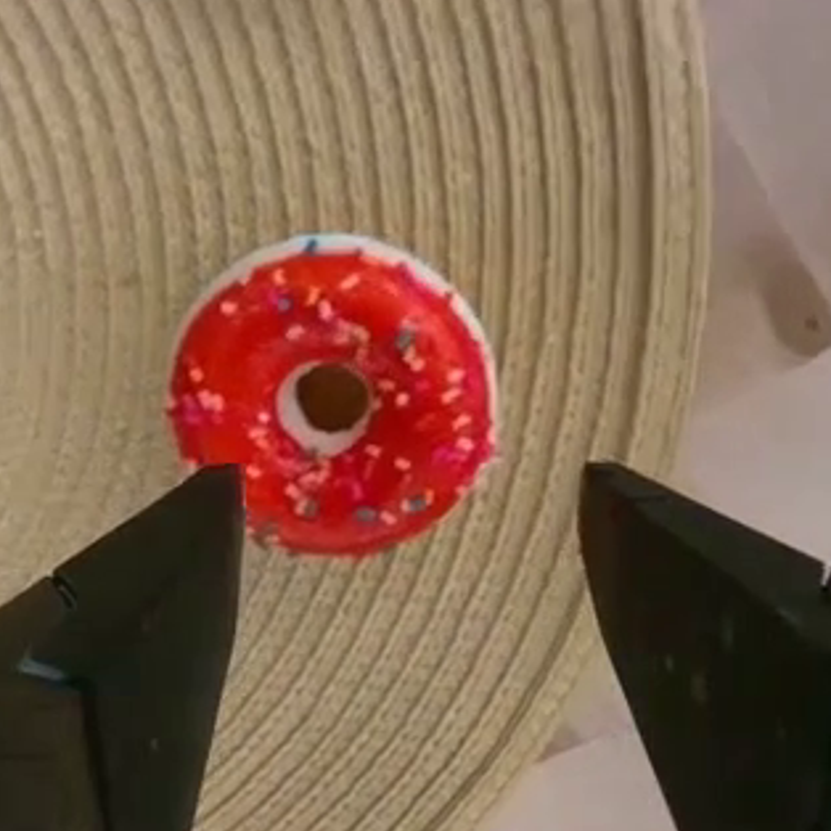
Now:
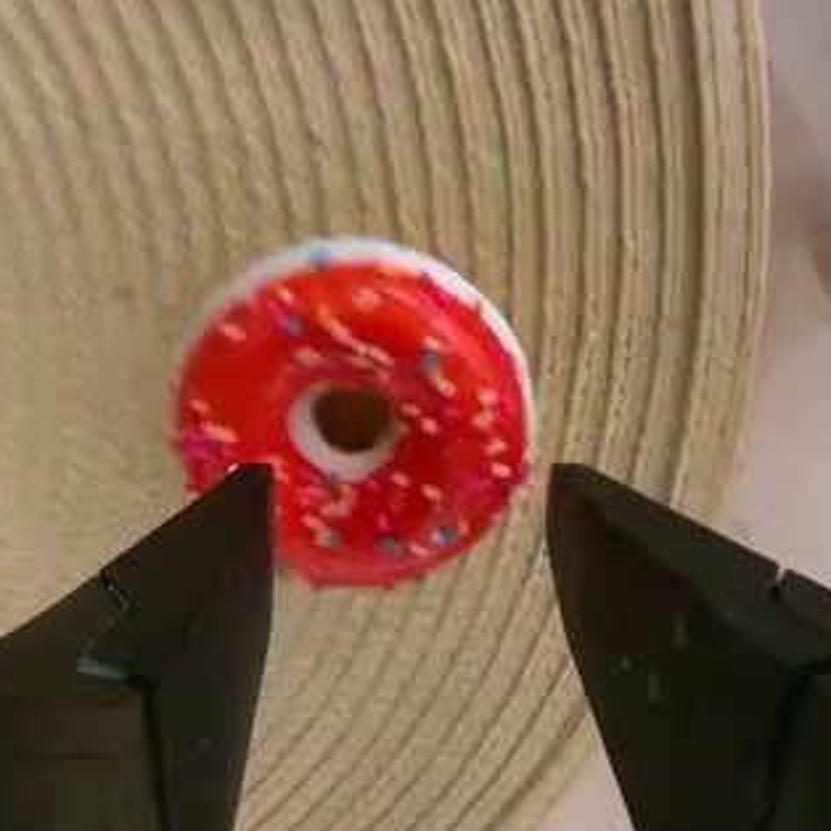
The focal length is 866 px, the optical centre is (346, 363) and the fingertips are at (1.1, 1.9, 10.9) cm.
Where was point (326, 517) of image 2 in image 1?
[305, 486]
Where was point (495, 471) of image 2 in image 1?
[460, 445]
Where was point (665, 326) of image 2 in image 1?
[617, 333]
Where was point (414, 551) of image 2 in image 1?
[385, 520]
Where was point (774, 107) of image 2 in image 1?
[718, 149]
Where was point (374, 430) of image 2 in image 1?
[352, 411]
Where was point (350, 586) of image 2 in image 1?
[325, 554]
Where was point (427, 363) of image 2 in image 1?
[403, 342]
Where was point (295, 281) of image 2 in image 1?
[287, 265]
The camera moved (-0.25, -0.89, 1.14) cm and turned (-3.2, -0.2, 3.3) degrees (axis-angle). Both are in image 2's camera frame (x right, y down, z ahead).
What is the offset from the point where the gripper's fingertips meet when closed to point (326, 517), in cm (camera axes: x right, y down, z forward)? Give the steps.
In image 1: (305, 486)
Lens distortion: small
Corrected for the turn = (305, 486) rotated by (3.2, 0.2, -3.3) degrees = (314, 439)
Disparity in y = 439 − 517 = -78 px
Pixels from centre = 439 − 363 = 76 px
Depth = (focal length × move down − pixels from centre × move ahead) ÷ disparity = (866 × (-0.89) − 76 × 1.14) ÷ (-78) = (-770.74 − 86.64) ÷ (-78) = -857.38 ÷ (-78) = 11.0 cm
Right of the camera = (x − centre x) × depth ÷ focal length = (326 − 346) × 11.0 ÷ 866 = -0.3 cm
Down from the camera = (y − centre y) × depth ÷ focal length = (517 − 363) × 11.0 ÷ 866 = 2.0 cm
Offset = (right, down, depth) − fingertips = (-0.3, 2.0, 11.0) − (1.1, 1.9, 10.9) = (-1.4, 0.1, 0.1) cm
Between the fingers? yes
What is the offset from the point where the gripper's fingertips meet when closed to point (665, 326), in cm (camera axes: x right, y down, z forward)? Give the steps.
In image 1: (617, 333)
Lens distortion: small
Corrected for the turn = (617, 333) rotated by (3.2, 0.2, -3.3) degrees = (618, 269)
Disparity in y = 269 − 326 = -57 px
Pixels from centre = 269 − 363 = -94 px
Depth = (focal length × move down − pixels from centre × move ahead) ÷ disparity = (866 × (-0.89) − (-94) × 1.14) ÷ (-57) = (-770.74 − (-107.16)) ÷ (-57) = -663.58 ÷ (-57) = 11.6 cm
Right of the camera = (x − centre x) × depth ÷ focal length = (665 − 346) × 11.6 ÷ 866 = 4.3 cm
Down from the camera = (y − centre y) × depth ÷ focal length = (326 − 363) × 11.6 ÷ 866 = -0.5 cm
Offset = (right, down, depth) − fingertips = (4.3, -0.5, 11.6) − (1.1, 1.9, 10.9) = (3.2, -2.4, 0.7) cm
Between the fingers? no
